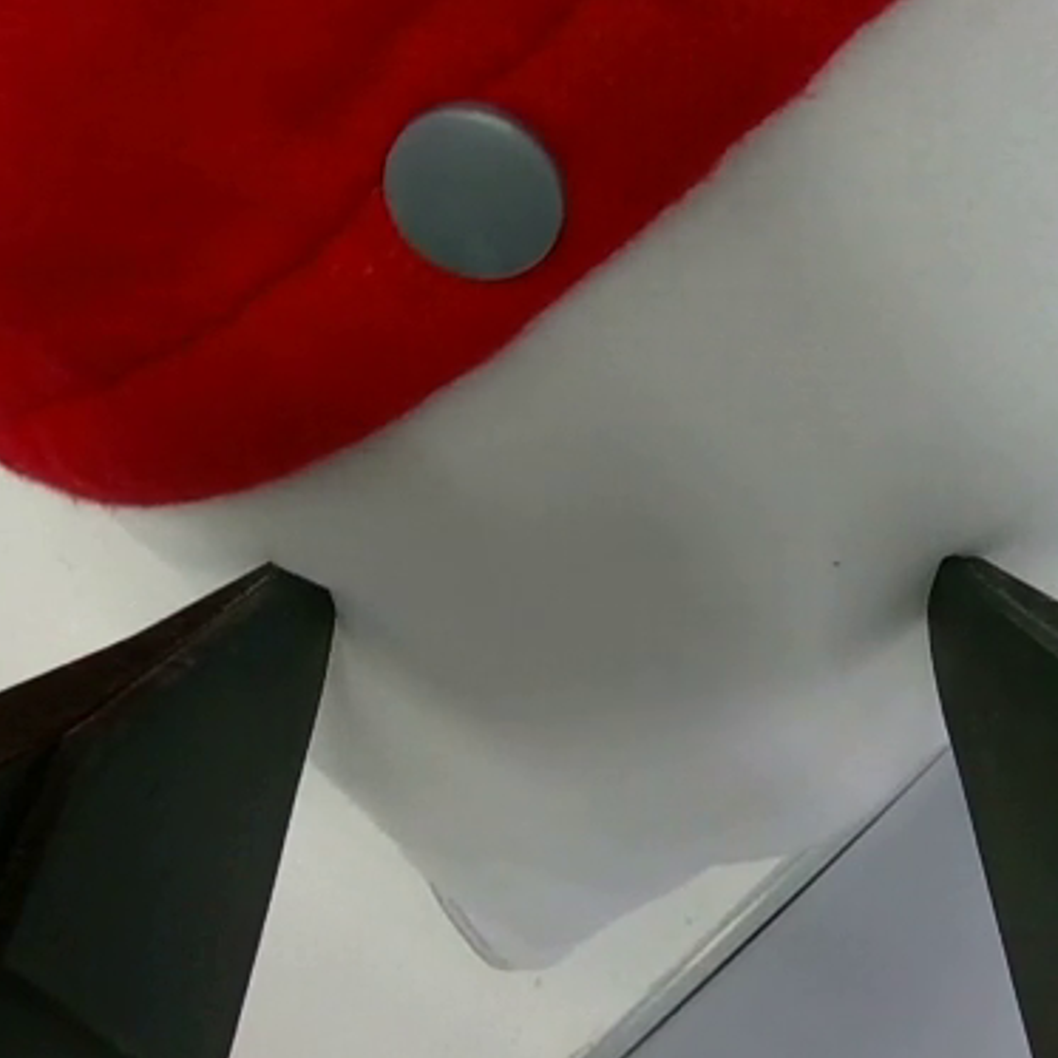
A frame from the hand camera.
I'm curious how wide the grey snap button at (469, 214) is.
Just about 1.7 centimetres.
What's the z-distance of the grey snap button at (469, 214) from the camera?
Around 10.6 centimetres.
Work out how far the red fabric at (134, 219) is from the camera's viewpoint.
Somewhere near 10.9 centimetres.
